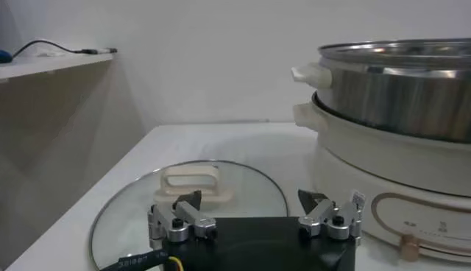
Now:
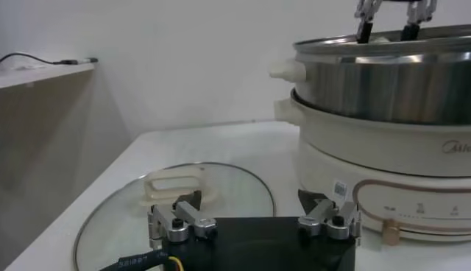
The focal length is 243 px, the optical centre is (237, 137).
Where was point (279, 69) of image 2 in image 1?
[303, 73]
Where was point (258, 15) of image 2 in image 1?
[280, 14]
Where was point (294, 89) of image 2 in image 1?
[316, 93]
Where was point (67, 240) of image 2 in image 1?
[83, 229]
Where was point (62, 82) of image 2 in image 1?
[81, 71]
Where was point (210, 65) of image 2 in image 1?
[227, 62]
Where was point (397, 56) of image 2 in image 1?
[429, 70]
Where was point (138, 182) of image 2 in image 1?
[153, 175]
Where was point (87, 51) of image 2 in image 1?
[105, 42]
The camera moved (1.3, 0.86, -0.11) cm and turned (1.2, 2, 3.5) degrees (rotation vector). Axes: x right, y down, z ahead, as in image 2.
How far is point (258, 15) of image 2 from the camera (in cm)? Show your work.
Same point in image 1: (280, 14)
Lens distortion: small
With the camera's turn undone = (280, 14) rotated by (-1.2, -2, -3.5) degrees = (264, 19)
Parallax in x = 264 - 258 = 6 px, too small to triangulate
Depth ~ 59.3 cm
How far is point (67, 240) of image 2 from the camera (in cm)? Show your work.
Same point in image 1: (83, 229)
Lens distortion: small
With the camera's turn undone = (83, 229) rotated by (-1.2, -2, -3.5) degrees = (76, 247)
Parallax in x = 76 - 67 = 9 px, too small to triangulate
Depth ~ 33.7 cm
